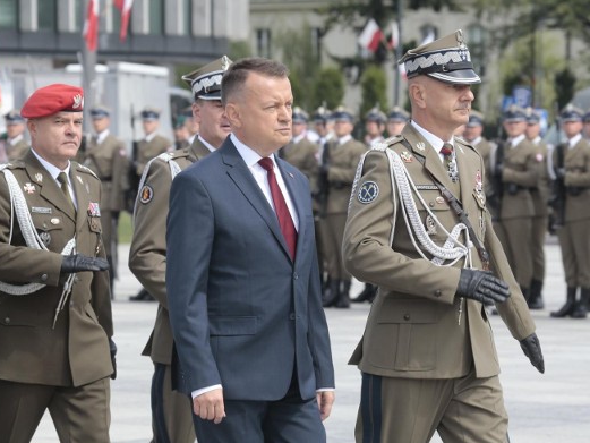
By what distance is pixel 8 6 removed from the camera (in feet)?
208

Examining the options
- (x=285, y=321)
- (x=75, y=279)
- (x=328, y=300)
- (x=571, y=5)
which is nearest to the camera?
(x=285, y=321)

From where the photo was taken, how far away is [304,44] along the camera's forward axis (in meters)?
76.9

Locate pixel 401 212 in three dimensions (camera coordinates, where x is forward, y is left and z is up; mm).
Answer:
(6530, -378, 32)

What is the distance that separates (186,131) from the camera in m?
20.6

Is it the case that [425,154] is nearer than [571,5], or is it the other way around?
[425,154]

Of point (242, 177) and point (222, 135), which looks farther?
point (222, 135)

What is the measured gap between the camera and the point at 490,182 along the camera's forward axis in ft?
61.2

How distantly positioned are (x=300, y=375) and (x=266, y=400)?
0.45 ft

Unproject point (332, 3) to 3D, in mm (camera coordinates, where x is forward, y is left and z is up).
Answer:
(73518, -1494, 8692)

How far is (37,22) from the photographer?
211 feet

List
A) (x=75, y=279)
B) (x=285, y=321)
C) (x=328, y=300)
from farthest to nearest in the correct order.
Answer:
(x=328, y=300), (x=75, y=279), (x=285, y=321)

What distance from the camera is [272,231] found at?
566 centimetres

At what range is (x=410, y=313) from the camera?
6.50 m

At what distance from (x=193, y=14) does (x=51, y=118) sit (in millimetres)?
61681

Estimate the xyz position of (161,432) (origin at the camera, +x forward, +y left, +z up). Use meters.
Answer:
(7.48, 0.54, -0.86)

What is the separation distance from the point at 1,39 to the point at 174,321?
58.8 meters

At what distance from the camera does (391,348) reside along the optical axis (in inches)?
256

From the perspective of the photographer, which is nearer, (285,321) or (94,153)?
(285,321)

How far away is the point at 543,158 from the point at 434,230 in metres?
12.0

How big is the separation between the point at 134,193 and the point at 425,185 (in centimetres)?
1383

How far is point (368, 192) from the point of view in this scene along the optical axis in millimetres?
6526

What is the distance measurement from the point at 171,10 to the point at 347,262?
61729mm
